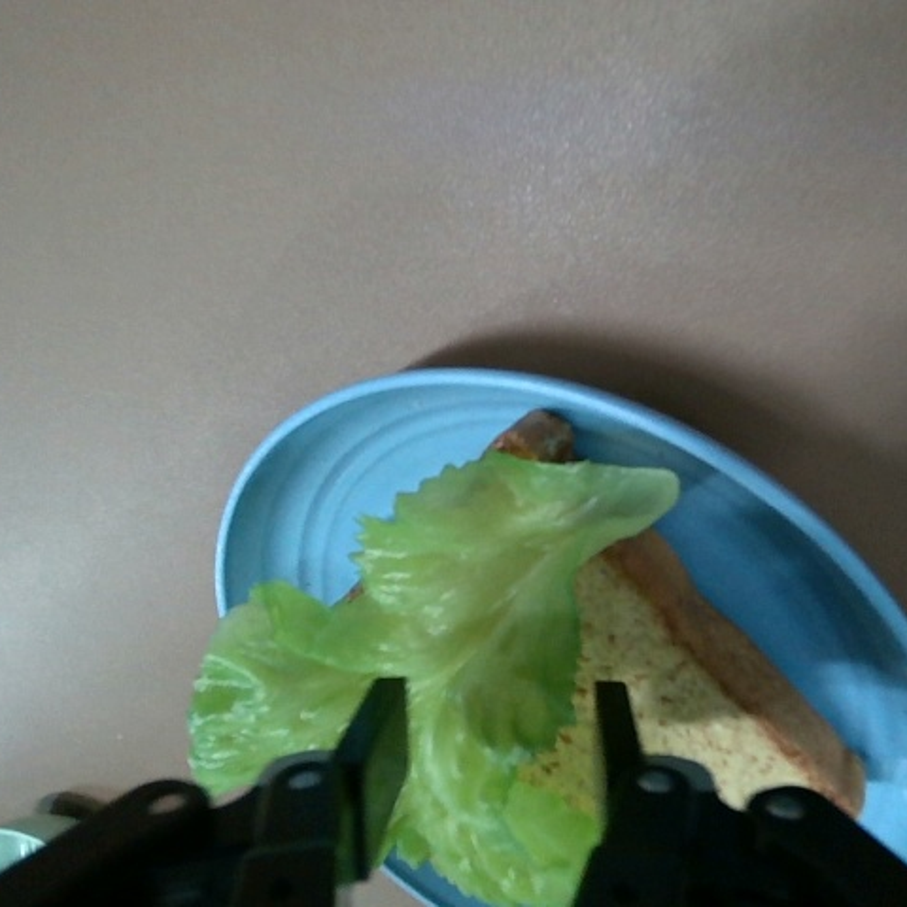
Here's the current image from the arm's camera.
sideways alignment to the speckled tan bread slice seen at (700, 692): right by 4.5 cm
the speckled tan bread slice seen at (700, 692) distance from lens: 16.5 cm
